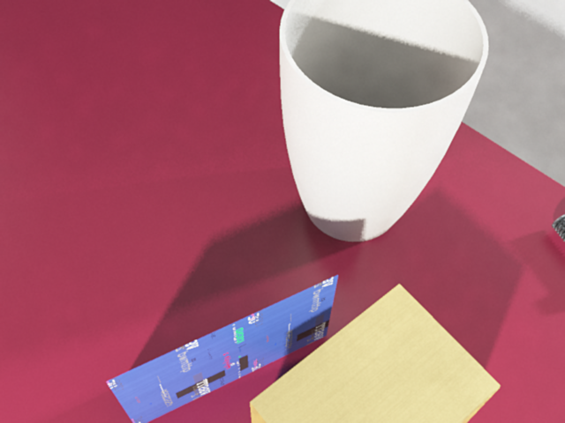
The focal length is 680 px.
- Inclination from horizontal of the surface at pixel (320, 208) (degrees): 79
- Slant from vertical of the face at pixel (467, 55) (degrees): 1
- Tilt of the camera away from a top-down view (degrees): 32
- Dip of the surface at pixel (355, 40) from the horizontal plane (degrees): 86
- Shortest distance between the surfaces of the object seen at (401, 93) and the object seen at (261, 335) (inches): 1.3
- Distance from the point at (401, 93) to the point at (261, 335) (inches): 5.0
